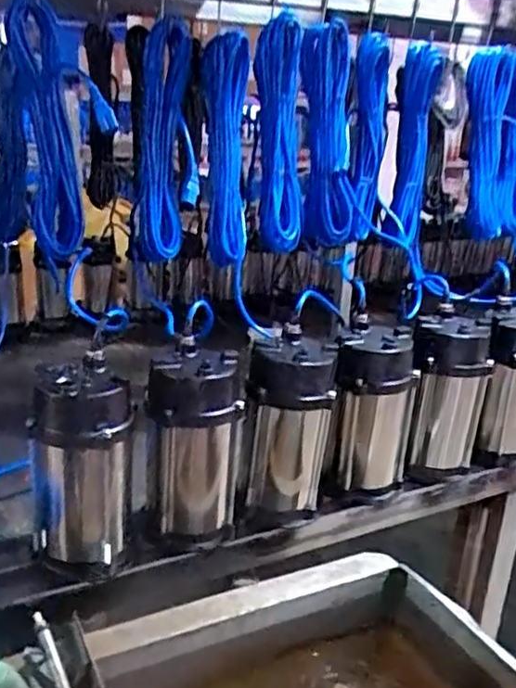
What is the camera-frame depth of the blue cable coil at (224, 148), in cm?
111.4
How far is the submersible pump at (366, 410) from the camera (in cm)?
100.3
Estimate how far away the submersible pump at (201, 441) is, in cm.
89.7
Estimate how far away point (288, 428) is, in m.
0.89
